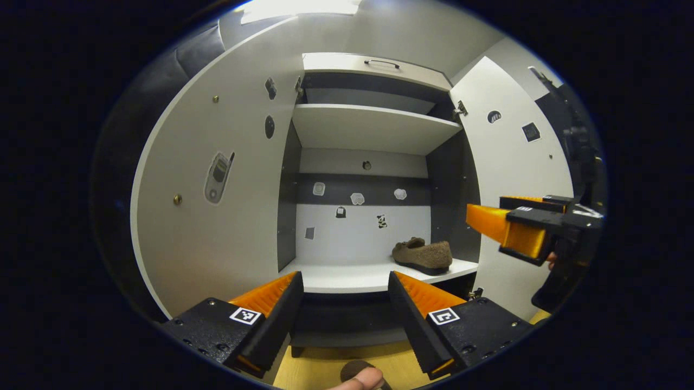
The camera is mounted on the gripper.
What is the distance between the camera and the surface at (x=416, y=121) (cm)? Estimated at 39.7 cm.
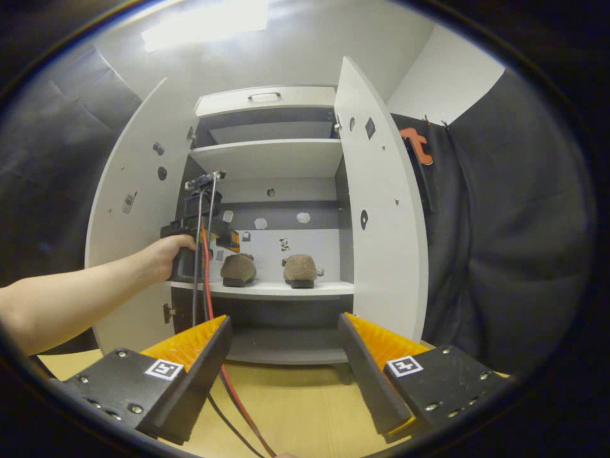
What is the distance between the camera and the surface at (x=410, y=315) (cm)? Estimated at 19.8 cm.
